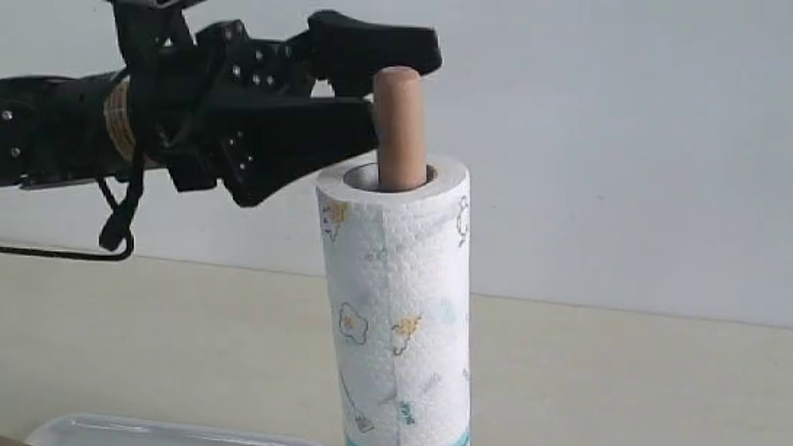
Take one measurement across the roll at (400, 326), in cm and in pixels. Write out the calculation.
Real span ≈ 7.8 cm
Edges: (331, 327), (468, 326)
Apparent span = √((468 - 331)² + (327 - 326)²) = 137 px
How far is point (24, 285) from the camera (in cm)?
86.7
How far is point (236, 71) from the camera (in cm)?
35.7
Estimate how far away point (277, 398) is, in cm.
65.2
